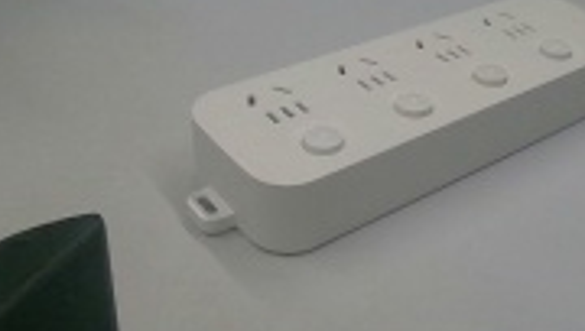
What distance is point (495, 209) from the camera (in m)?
0.266

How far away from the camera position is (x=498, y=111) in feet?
0.893

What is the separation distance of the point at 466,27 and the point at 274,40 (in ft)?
0.337

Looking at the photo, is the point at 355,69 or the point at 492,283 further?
the point at 355,69

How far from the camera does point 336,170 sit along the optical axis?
234 millimetres

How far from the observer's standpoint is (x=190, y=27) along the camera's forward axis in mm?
383

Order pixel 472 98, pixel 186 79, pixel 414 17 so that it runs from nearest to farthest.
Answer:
pixel 472 98 → pixel 186 79 → pixel 414 17

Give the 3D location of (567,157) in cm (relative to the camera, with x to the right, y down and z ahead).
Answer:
(11.8, -0.4, 29.3)

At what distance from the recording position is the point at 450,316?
0.735 ft

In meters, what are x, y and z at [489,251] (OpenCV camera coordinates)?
(0.071, 0.031, 0.248)

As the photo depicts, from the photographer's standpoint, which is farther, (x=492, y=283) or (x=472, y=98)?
(x=472, y=98)

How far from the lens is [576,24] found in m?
0.324

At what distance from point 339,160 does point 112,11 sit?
0.684ft

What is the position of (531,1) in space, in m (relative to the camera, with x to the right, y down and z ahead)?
(0.119, -0.082, 0.343)

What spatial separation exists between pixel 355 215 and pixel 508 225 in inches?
2.32

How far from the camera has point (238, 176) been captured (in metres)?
0.240

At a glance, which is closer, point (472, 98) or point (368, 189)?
point (368, 189)

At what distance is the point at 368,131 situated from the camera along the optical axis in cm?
25.2

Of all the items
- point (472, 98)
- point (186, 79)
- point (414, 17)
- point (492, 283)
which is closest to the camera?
point (492, 283)

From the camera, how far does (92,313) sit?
0.086 meters

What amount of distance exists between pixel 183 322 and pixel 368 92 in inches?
4.39

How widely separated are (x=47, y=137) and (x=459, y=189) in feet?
0.555

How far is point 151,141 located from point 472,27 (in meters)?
0.152
